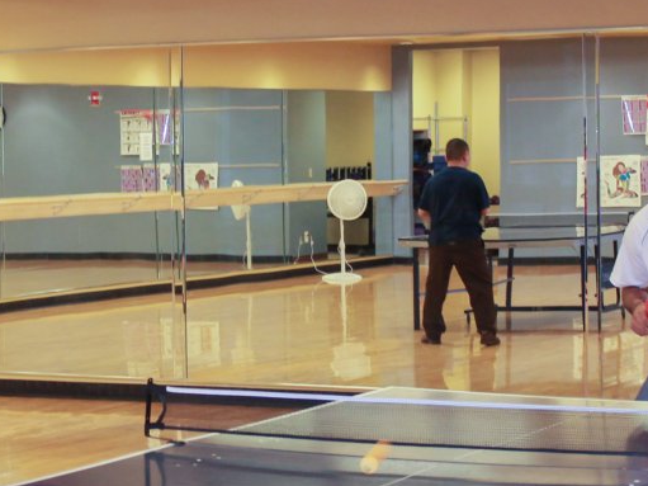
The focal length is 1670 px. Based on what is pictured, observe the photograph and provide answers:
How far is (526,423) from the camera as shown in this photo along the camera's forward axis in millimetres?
4591

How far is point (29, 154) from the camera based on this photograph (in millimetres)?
10640

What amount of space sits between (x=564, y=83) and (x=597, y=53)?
24 cm

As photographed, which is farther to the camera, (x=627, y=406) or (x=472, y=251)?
(x=472, y=251)

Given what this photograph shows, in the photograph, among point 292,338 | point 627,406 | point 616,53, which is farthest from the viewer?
point 292,338

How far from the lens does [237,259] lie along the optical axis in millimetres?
11056

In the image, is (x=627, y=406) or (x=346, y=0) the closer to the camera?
(x=627, y=406)

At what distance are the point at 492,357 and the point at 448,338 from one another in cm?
61

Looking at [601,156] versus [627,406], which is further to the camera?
[601,156]

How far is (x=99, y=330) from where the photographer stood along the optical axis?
10.4 meters

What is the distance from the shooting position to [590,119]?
915 centimetres

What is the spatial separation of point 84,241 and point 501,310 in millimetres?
2698

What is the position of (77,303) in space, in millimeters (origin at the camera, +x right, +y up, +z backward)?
(-1588, -393, -10764)

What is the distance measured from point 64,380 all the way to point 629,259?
5.55 m

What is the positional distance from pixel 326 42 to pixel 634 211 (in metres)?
2.21

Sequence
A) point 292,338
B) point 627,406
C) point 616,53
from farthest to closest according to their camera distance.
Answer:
point 292,338 → point 616,53 → point 627,406

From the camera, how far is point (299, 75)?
1095 cm

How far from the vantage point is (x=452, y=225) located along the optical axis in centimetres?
1088

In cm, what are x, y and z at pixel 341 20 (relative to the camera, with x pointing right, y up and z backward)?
(10, 126, -956)

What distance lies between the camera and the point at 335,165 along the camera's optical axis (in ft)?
39.6

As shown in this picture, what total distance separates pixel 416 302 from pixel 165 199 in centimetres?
202

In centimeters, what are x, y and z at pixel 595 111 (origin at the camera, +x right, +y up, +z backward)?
(147, 72, -915)

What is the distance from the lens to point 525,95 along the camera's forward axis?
30.5 feet
